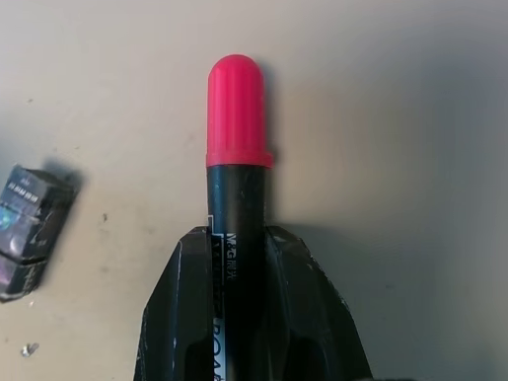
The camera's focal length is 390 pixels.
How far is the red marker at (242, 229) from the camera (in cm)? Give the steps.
Physical size ≈ 1.6 cm
Edge pixels: (210, 229), (264, 229)
Size in pixels = 264 - 210 = 54 px
Depth = focal length * physical size / size in pixels = 390 * 1.6 / 54 = 11.6 cm
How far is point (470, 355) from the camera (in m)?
0.111
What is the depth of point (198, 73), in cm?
12.5
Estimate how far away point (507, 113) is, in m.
0.106
